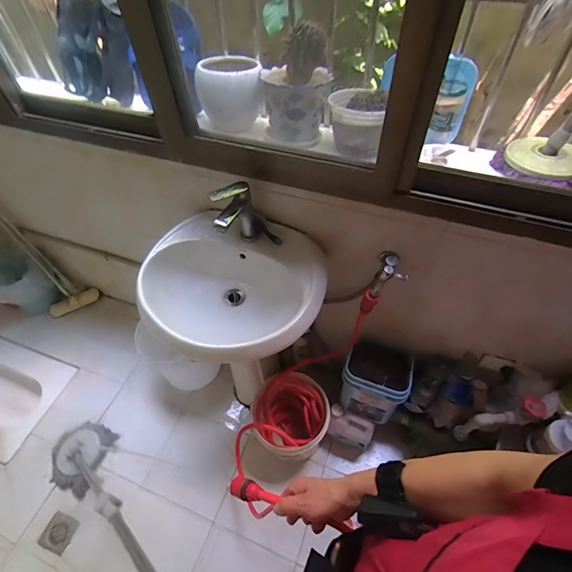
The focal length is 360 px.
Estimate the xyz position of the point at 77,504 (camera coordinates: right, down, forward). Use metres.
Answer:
(-0.714, 0.748, 1.225)

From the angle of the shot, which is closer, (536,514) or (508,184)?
(536,514)

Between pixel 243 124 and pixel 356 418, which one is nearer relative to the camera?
pixel 243 124

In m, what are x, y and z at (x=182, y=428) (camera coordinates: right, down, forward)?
(-0.394, 0.543, 1.362)

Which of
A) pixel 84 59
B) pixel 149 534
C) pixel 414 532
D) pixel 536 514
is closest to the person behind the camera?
pixel 536 514

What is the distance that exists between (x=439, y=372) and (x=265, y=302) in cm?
57.1

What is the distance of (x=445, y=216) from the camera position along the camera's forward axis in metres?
0.760

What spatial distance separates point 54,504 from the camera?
1234mm

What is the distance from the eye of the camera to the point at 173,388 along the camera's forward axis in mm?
1380

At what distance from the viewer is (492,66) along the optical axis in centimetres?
131.2

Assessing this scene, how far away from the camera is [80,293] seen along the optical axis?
5.506 ft

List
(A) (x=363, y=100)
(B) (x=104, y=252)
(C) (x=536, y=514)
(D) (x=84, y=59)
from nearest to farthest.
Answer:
(C) (x=536, y=514) → (A) (x=363, y=100) → (D) (x=84, y=59) → (B) (x=104, y=252)

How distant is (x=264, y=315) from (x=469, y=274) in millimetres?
518

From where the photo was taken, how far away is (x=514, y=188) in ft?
2.270

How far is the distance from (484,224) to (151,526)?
1286 millimetres

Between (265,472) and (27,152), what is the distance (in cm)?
132.8

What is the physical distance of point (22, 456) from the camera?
1.339 meters

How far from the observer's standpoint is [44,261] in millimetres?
1572

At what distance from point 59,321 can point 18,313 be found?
0.215 m

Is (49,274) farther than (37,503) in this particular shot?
Yes

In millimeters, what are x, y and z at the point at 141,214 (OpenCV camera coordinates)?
(-470, -233, 1167)

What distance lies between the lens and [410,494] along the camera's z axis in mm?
441

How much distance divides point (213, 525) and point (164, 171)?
1.117m
